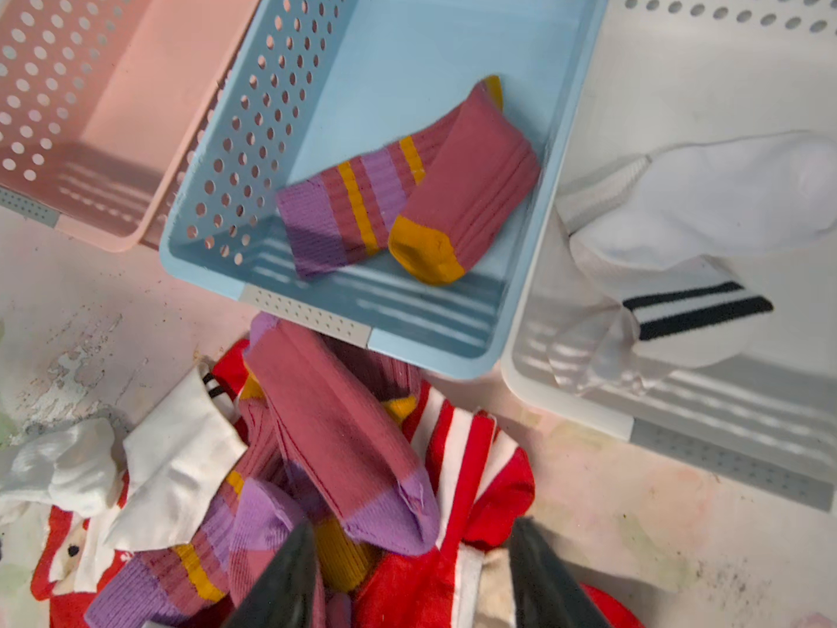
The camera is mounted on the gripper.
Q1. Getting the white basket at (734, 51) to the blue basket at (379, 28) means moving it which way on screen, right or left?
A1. left

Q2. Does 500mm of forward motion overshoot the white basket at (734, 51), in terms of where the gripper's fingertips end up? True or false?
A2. true

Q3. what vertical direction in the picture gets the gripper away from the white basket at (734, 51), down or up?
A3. down

